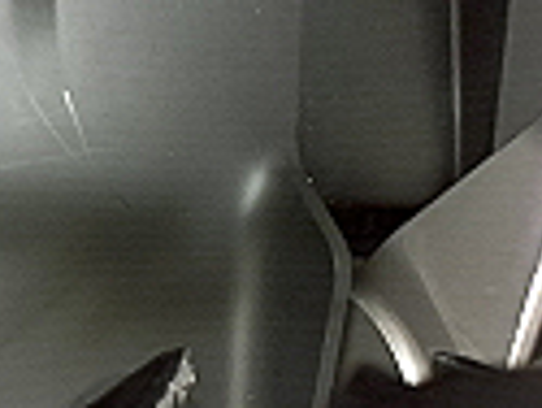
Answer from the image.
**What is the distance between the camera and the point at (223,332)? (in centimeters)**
20.6 centimeters.

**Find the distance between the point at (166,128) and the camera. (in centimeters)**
17.9 centimeters.

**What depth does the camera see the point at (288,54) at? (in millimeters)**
208 millimeters.

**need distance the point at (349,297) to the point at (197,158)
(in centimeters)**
10.2 centimeters.

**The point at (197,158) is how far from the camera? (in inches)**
7.5 inches.

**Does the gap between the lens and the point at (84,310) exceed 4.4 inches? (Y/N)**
Y.

